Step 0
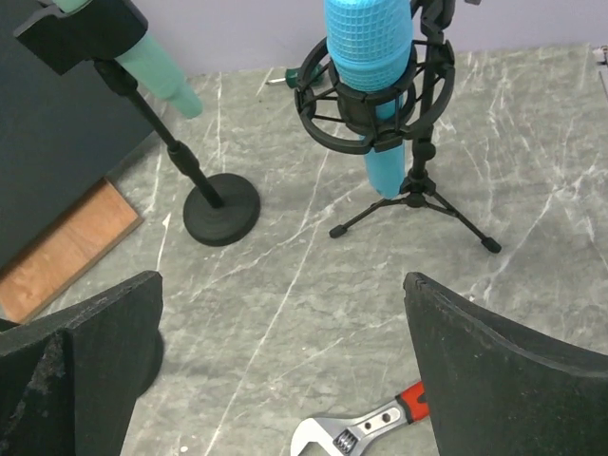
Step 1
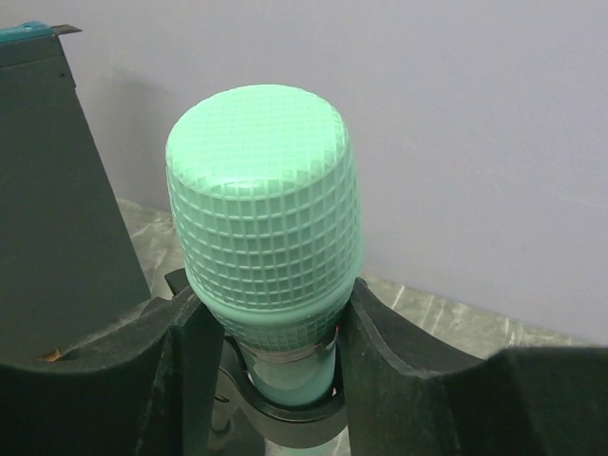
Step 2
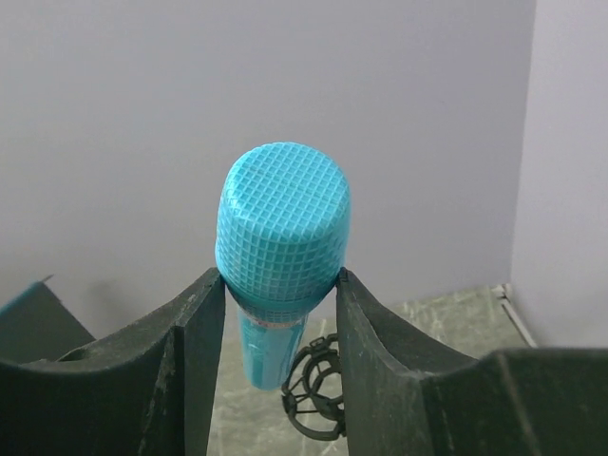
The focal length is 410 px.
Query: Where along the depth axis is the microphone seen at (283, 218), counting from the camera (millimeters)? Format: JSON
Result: {"result_mm": 106}
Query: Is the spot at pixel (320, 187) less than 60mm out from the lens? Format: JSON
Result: {"result": false}
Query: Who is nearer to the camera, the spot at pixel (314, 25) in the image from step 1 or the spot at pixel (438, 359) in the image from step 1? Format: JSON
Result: {"result": "spot at pixel (438, 359) in the image from step 1"}
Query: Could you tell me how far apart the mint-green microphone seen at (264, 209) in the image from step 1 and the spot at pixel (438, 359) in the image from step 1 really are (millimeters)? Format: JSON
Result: {"result_mm": 41}
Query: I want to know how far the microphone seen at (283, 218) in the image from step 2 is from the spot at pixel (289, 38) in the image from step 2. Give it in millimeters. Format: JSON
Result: {"result_mm": 480}
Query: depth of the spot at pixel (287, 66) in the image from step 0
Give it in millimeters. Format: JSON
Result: {"result_mm": 681}
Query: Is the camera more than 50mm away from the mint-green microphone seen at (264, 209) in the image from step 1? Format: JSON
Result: {"result": true}
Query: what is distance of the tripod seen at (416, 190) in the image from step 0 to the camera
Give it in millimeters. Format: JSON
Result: {"result_mm": 475}
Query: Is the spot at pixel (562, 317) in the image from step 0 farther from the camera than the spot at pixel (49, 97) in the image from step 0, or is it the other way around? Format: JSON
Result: {"result": "spot at pixel (49, 97) in the image from step 0"}
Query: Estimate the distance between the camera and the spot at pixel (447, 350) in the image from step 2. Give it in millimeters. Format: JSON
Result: {"result_mm": 79}
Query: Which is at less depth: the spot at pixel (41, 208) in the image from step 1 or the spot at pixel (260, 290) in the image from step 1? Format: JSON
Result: {"result": "spot at pixel (260, 290) in the image from step 1"}
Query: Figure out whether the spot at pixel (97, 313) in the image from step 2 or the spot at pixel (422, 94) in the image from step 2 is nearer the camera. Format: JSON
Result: {"result": "spot at pixel (422, 94) in the image from step 2"}
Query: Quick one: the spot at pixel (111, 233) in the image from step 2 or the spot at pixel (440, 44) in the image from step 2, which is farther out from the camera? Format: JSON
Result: {"result": "spot at pixel (111, 233) in the image from step 2"}
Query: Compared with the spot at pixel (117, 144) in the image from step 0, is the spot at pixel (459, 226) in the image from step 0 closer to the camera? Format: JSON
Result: {"result": true}
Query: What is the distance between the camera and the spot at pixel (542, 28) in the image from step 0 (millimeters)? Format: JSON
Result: {"result_mm": 584}
